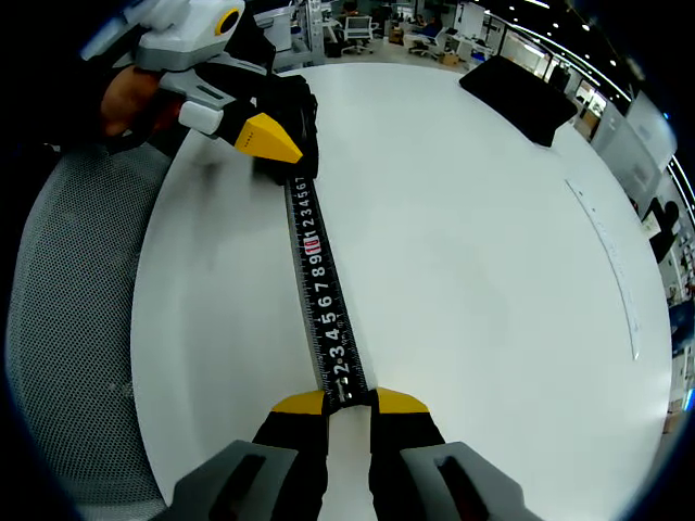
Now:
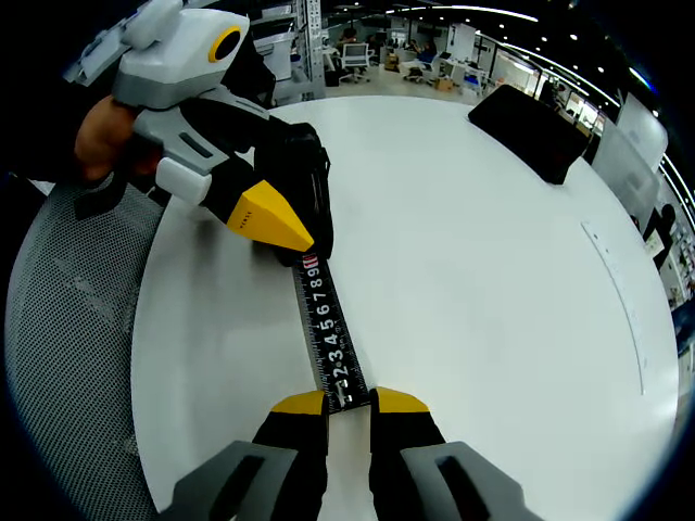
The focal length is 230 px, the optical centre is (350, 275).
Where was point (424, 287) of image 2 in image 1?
[399, 203]
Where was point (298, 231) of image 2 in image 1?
[289, 146]
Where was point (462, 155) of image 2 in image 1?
[447, 111]
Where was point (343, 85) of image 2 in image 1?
[345, 56]
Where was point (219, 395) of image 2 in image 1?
[212, 298]
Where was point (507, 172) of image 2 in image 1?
[492, 128]
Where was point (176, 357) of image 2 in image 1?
[176, 273]
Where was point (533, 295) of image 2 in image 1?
[509, 225]
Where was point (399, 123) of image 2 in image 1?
[390, 84]
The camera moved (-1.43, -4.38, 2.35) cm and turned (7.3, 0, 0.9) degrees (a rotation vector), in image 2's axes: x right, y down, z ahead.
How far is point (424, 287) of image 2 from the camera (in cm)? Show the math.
Match in image 1: (399, 203)
Lens distortion: small
Corrected for the turn = (399, 203) rotated by (-7.3, 0, -0.9) degrees = (397, 233)
Shift in y = 233 - 287 = -54 px
Pixels from centre = 233 - 275 = -42 px
Depth = (focal length * move down - pixels from centre * move ahead) / shift = (230 * (-4.38) - (-42) * 2.35) / (-54) = (-1007.4 - (-98.7)) / (-54) = -908.7 / (-54) = 16.8 cm
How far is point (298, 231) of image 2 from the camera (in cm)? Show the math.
Match in image 1: (289, 146)
Lens distortion: too large to triangulate
Estimated depth ≈ 13.0 cm
